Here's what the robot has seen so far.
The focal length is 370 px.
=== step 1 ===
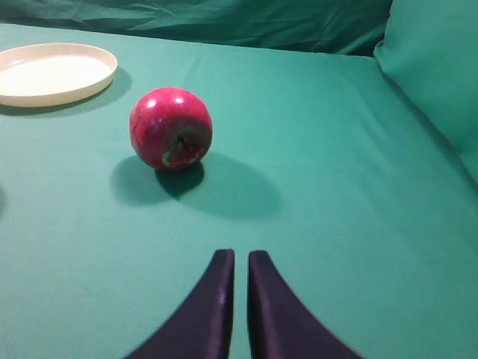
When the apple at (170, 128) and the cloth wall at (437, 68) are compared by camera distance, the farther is the cloth wall.
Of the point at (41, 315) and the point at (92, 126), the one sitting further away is the point at (92, 126).
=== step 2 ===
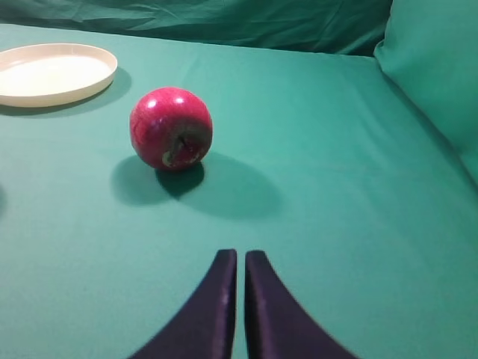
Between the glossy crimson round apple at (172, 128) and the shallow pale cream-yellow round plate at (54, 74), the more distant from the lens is the shallow pale cream-yellow round plate.
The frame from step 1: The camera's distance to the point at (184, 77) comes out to 557 mm.
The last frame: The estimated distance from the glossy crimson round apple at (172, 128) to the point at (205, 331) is 268 mm.
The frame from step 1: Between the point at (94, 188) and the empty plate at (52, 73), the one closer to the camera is the point at (94, 188).
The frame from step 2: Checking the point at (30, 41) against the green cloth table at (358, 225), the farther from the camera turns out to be the point at (30, 41).
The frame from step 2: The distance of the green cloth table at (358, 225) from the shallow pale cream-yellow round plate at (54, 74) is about 463 mm.
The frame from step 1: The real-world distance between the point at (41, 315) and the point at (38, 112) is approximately 289 mm.
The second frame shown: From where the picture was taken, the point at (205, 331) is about 74 mm away.
